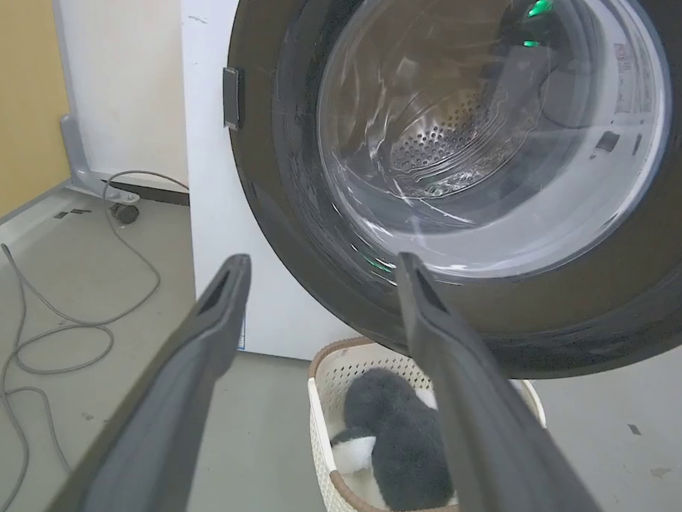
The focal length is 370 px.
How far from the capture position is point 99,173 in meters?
1.036

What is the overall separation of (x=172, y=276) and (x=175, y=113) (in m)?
0.440

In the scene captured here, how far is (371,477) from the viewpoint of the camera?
0.504 metres

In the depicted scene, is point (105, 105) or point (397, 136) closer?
point (397, 136)

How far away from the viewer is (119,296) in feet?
2.470

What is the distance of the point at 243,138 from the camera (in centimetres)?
39.7

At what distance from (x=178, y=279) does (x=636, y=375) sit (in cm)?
103.5

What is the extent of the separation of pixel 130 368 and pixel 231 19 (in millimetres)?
570

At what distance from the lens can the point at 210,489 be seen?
0.497m

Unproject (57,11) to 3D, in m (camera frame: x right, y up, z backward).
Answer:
(-0.665, 0.574, -0.789)

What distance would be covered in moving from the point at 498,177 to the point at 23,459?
0.752 m

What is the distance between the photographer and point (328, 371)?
0.551m

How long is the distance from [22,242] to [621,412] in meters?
1.360

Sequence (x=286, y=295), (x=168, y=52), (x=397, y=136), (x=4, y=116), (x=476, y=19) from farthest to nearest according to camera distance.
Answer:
(x=168, y=52) > (x=4, y=116) > (x=286, y=295) > (x=397, y=136) > (x=476, y=19)

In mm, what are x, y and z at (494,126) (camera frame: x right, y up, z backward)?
(190, 160, -452)

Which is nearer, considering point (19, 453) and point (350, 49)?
point (350, 49)

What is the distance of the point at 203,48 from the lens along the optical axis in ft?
1.226

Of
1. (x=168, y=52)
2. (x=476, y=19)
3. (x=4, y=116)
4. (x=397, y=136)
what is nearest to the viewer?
(x=476, y=19)

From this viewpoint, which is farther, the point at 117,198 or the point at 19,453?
the point at 117,198

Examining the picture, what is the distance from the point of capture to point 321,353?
0.521 m

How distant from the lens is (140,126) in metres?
0.958

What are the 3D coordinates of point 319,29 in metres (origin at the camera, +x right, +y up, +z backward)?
(-0.022, 0.226, -0.354)

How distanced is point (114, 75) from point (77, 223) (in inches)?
15.59
